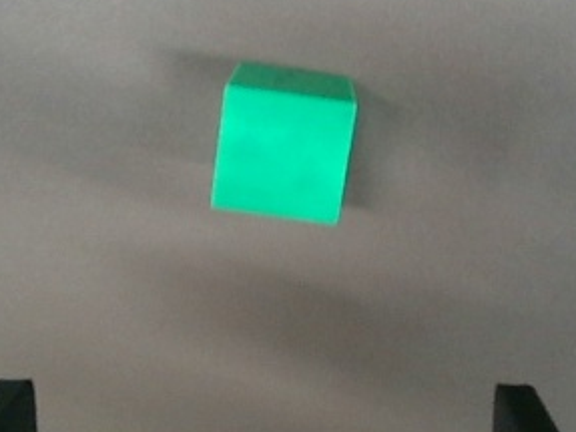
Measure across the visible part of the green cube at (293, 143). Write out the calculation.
Real span ~ 3.3 cm
Edges: (219, 133), (352, 152)
Span in the image = sqrt((352 - 219)**2 + (152 - 133)**2) = 134 px
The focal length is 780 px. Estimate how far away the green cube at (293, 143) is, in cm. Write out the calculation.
Depth = focal length * real span / span in the image = 780 * 3.3 / 134 = 19.2 cm
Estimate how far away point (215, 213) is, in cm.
23.2
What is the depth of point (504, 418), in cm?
14.0
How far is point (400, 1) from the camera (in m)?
0.214
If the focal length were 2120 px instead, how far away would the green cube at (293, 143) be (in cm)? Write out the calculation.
Depth = focal length * real span / span in the image = 2120 * 3.3 / 134 = 52.2 cm
